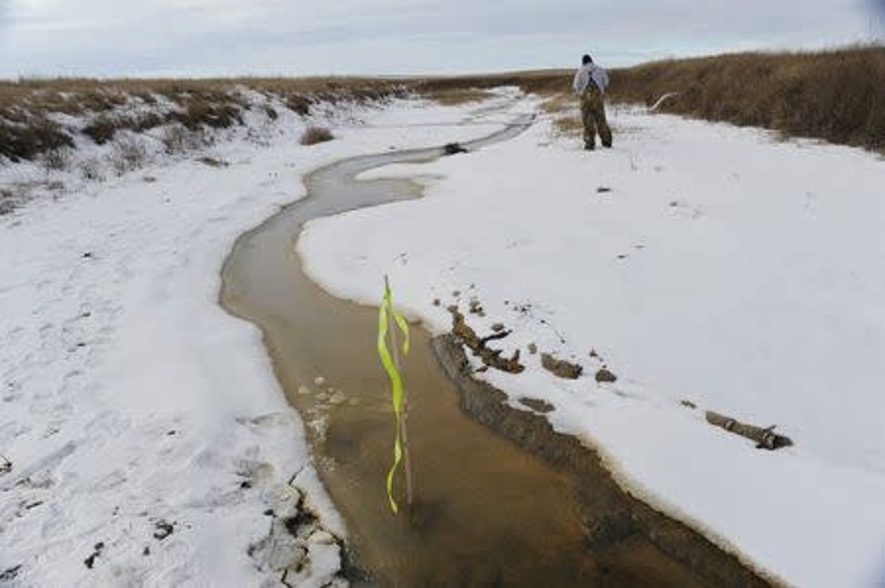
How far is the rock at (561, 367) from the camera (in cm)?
598.8
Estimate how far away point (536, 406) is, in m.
5.680
